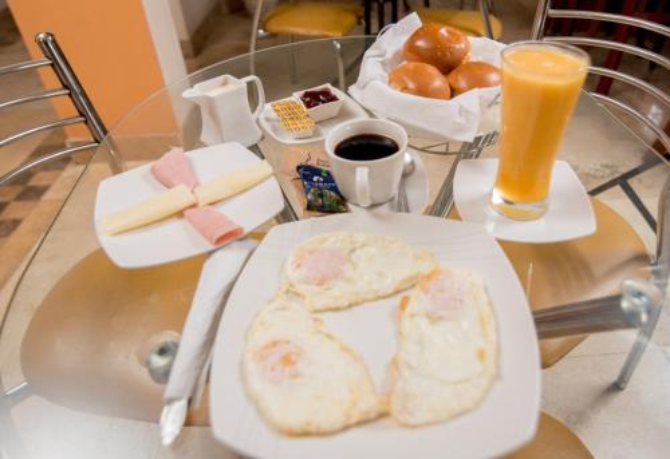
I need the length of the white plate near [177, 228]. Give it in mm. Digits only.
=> 174
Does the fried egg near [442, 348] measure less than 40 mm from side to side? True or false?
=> false
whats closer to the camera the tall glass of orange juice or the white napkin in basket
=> tall glass of orange juice
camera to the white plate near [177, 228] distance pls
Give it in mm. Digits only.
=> 565
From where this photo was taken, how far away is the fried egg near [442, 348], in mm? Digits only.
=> 460
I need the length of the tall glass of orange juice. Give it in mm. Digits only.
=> 157
